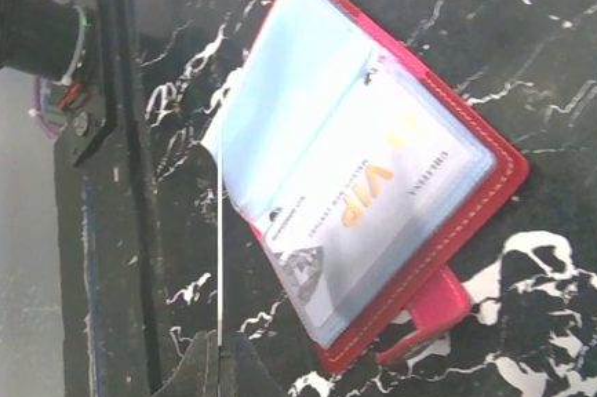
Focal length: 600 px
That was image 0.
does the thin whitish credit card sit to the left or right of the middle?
right
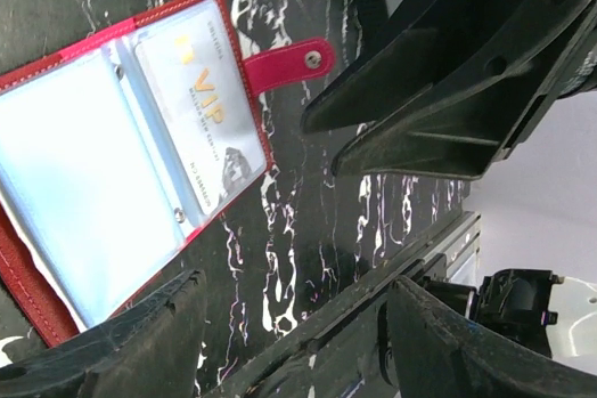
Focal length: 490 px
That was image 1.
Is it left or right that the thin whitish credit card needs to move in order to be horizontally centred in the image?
right
